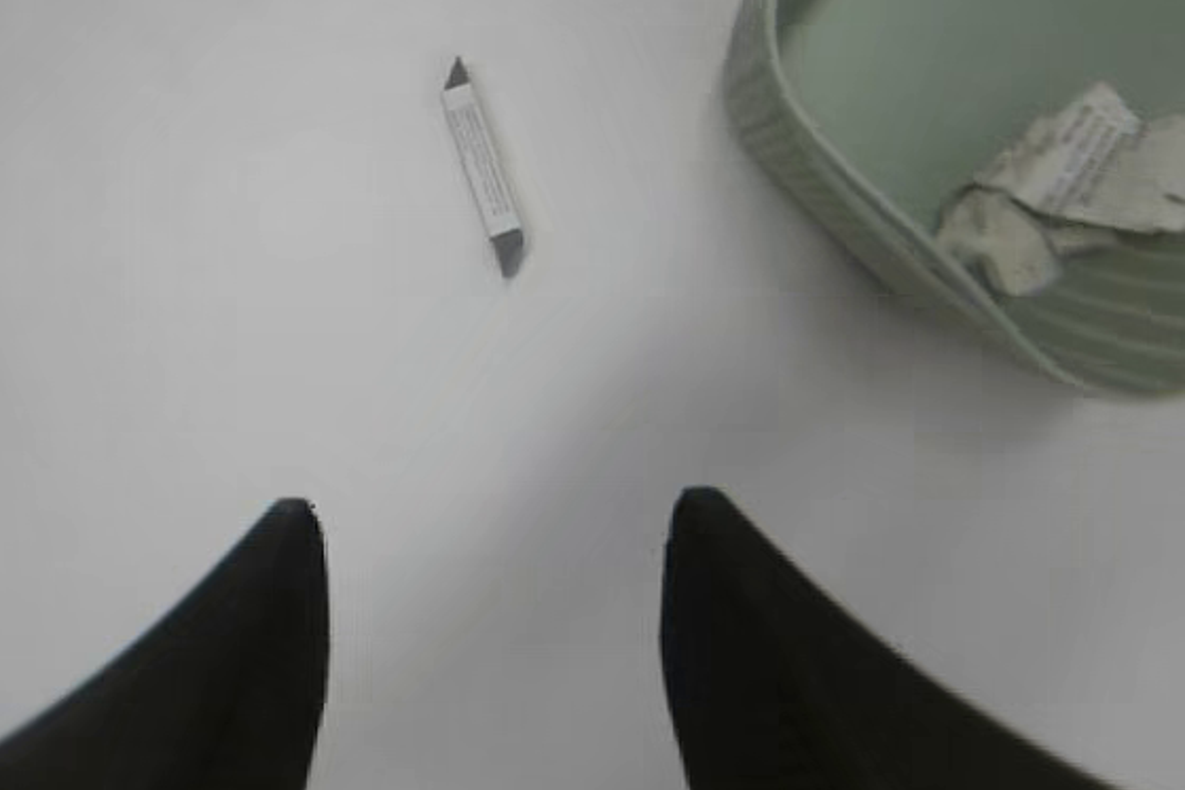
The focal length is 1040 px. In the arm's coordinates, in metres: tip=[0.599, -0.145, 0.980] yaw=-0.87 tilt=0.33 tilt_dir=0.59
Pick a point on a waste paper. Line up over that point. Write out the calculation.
Waste paper: at (1071, 178)
Where the gripper would land: (465, 379)
Offset right in the image ≈ 0.172 m
Offset up in the image ≈ 0.059 m
Image right, in the arm's axes = (cos(yaw), sin(yaw)) = (cos(-0.87), sin(-0.87)) = (0.645, -0.764)
Image up, in the arm's axes = (-sin(yaw), cos(yaw)) = (0.764, 0.645)
Move = offset right × image right + offset up × image up = 0.172 × (0.645, -0.764) + 0.059 × (0.764, 0.645) = (0.156, -0.093) m
Goal = tip + move = (0.599, -0.145) + (0.156, -0.093) = (0.755, -0.238) m
Length of the move = √(0.156² + (-0.093)²) = 0.182 m
Lined up to begin with (within 0.02 m)? 0.182 ≥ 0.02, so no
